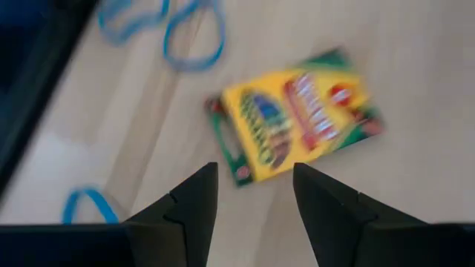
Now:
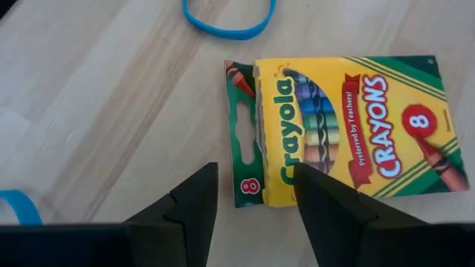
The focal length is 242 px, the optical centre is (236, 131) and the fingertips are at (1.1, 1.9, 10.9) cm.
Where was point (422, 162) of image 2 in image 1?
[351, 122]
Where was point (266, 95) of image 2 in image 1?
[235, 111]
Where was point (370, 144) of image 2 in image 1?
[311, 121]
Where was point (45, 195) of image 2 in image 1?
[105, 188]
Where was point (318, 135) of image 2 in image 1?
[277, 126]
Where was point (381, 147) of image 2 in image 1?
[319, 121]
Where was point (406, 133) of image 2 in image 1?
[333, 106]
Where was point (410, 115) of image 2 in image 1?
[334, 93]
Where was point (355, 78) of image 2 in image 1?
[291, 80]
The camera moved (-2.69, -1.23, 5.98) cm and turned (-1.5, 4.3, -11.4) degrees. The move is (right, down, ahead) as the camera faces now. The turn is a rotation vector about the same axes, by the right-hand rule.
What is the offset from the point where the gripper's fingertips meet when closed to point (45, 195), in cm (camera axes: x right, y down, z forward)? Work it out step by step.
In image 1: (105, 188)
Lens distortion: small
With the camera's turn undone = (105, 188) rotated by (1.5, -4.3, 11.4) degrees = (73, 154)
Disparity in y = 154 - 195 = -41 px
Pixels from centre = 154 - 131 = 23 px
Depth = (focal length * move down - pixels from centre * move ahead) / disparity = (242 * (-1.23) - 23 * 5.98) / (-41) = (-297.66 - 137.54) / (-41) = -435.2 / (-41) = 10.6 cm
Right of the camera = (x - centre x) * depth / focal length = (45 - 236) * 10.6 / 242 = -8.4 cm
Down from the camera = (y - centre y) * depth / focal length = (195 - 131) * 10.6 / 242 = 2.8 cm
From the fingertips = (right, down, depth) - fingertips = (-8.4, 2.8, 10.6) - (1.1, 1.9, 10.9) = (-9.5, 0.9, -0.3) cm
Between the fingers? no
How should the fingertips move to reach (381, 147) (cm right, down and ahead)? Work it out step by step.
In image 1: (319, 121)
Lens distortion: small
With the camera's turn undone = (319, 121) rotated by (1.5, -4.3, 11.4) degrees = (300, 129)
Disparity in x = 300 - 381 = -81 px
Pixels from centre = 300 - 236 = 64 px
Depth = (focal length * move right - pixels from centre * move ahead) / disparity = (242 * (-2.69) - 64 * 5.98) / (-81) = (-650.98 - 382.72) / (-81) = -1033.7 / (-81) = 12.8 cm
Right of the camera = (x - centre x) * depth / focal length = (381 - 236) * 12.8 / 242 = 7.7 cm
Down from the camera = (y - centre y) * depth / focal length = (147 - 131) * 12.8 / 242 = 0.8 cm
From the fingertips = (right, down, depth) - fingertips = (7.7, 0.8, 12.8) - (1.1, 1.9, 10.9) = (6.6, -1.1, 1.9) cm
Between the fingers? no
